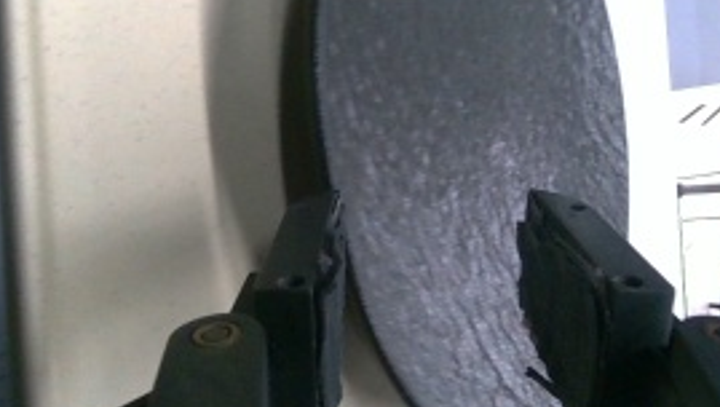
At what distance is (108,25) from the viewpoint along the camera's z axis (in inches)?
4.20

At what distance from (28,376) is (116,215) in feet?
0.097

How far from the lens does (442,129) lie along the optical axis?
0.177 m

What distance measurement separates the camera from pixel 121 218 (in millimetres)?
107

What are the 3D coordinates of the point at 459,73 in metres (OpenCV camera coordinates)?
(0.032, -0.042, 0.186)

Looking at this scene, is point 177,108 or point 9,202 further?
point 177,108

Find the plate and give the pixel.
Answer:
[467,153]

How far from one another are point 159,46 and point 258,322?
0.067 meters

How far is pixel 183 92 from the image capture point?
4.66 inches

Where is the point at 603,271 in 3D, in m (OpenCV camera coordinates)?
(0.031, 0.009, 0.073)

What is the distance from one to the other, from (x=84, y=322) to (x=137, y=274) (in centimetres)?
1.2

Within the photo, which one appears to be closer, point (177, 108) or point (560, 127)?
point (177, 108)

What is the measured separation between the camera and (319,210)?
0.304 ft

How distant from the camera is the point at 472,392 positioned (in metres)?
0.169

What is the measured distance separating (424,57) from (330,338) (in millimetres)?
114

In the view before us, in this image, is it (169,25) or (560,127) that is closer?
(169,25)

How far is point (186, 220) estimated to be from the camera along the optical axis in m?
0.117

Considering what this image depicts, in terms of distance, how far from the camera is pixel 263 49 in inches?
5.31
